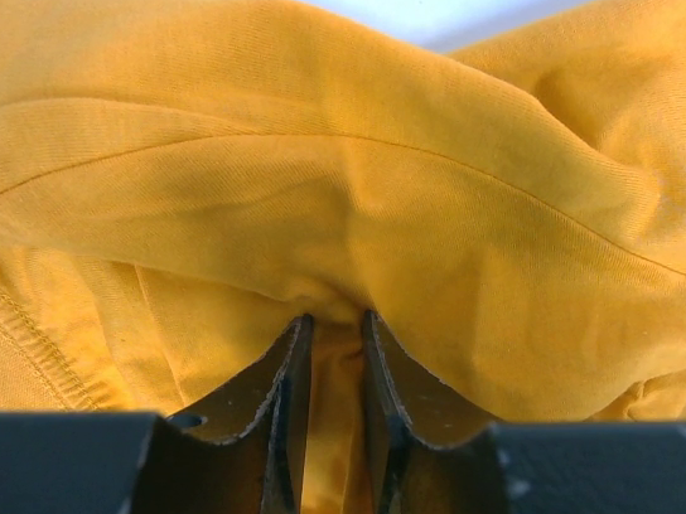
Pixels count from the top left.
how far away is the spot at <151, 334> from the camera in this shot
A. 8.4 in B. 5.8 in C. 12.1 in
B. 5.8 in

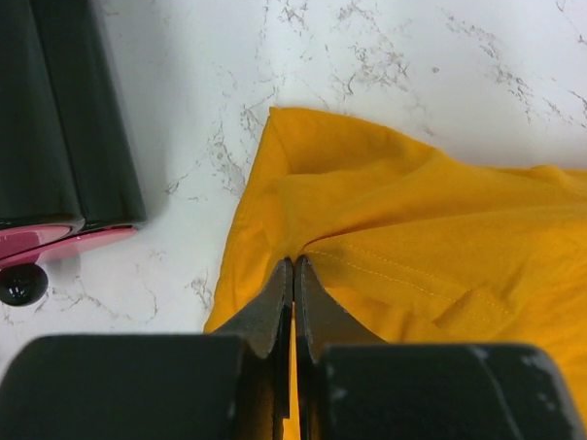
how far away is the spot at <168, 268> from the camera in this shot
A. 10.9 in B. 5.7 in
A. 10.9 in

